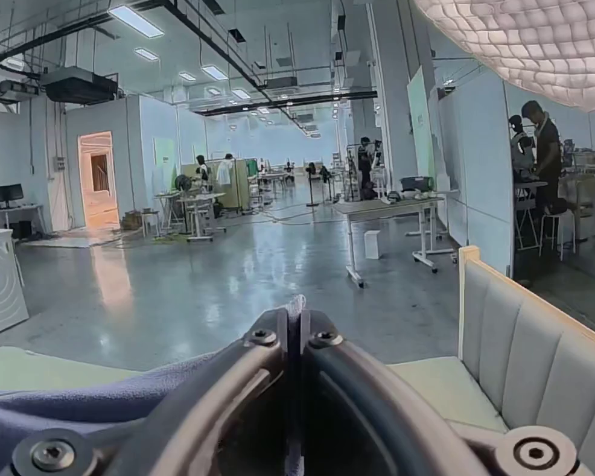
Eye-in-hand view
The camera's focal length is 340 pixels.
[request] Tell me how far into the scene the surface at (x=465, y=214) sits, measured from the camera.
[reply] about 341 cm
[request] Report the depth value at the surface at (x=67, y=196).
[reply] about 679 cm
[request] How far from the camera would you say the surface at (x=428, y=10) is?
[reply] about 79 cm
